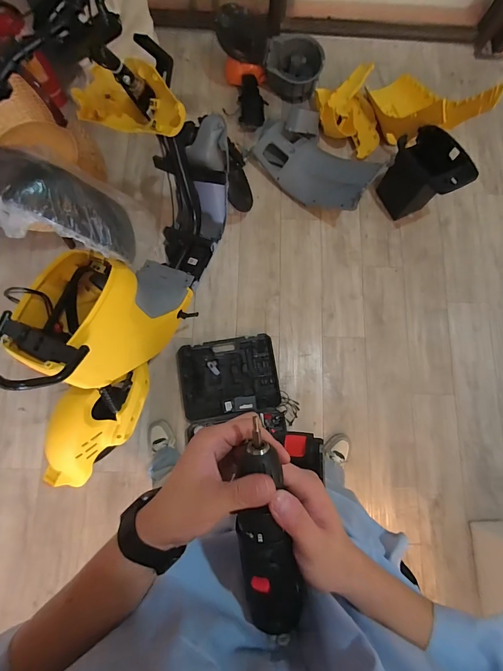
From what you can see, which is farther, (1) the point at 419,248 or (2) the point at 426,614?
(1) the point at 419,248

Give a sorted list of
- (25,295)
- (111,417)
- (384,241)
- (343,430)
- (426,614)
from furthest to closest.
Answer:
(384,241)
(343,430)
(111,417)
(25,295)
(426,614)

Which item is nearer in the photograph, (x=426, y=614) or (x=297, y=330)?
(x=426, y=614)

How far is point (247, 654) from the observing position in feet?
0.859

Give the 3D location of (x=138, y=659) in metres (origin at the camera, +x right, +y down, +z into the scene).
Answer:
(-0.084, 0.239, 0.238)

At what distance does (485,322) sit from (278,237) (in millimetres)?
1054

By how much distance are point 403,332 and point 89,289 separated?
52.43 inches

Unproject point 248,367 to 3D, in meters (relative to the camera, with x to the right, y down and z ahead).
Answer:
(-0.014, 0.144, 1.430)

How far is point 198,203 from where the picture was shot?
123.5cm

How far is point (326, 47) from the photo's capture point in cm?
148.2

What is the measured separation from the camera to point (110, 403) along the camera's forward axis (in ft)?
3.477

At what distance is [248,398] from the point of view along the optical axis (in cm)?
138.5

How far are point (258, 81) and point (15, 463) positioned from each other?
6.755 feet

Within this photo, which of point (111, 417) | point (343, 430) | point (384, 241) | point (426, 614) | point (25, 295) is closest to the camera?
point (426, 614)

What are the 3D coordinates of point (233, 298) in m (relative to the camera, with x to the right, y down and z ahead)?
(-0.086, -0.175, 1.500)

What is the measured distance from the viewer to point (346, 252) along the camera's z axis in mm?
1533

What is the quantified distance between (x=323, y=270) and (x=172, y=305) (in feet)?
2.389

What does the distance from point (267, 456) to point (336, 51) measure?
1.919 m

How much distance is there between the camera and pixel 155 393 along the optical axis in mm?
1422

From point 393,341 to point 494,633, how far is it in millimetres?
1315

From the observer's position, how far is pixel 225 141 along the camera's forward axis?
3.410 ft

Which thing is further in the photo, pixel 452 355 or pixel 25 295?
pixel 452 355

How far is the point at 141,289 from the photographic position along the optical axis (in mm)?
1148
